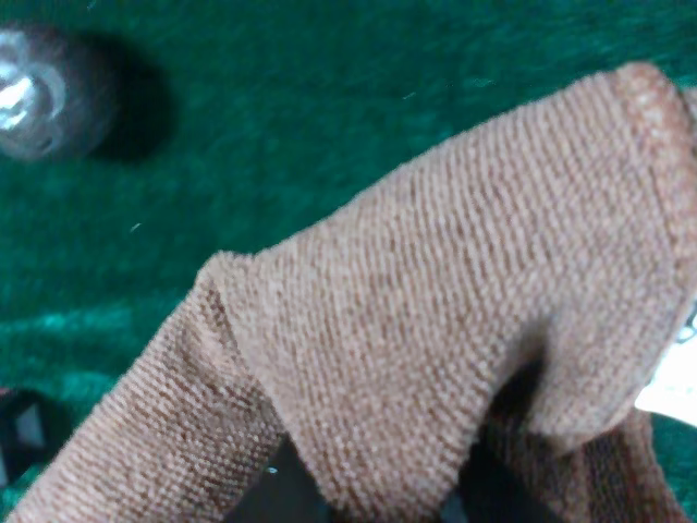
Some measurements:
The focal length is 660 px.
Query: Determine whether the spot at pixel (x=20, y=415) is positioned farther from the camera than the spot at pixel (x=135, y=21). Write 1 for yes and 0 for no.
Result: 1
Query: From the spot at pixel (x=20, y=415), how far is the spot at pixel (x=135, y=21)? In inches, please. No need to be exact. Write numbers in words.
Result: Nine inches
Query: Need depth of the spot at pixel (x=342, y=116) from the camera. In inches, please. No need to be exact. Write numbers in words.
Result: Twelve inches
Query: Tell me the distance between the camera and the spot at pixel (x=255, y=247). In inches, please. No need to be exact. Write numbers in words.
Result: Thirteen inches
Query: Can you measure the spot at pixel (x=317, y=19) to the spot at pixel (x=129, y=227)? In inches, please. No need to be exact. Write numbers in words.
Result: Five inches
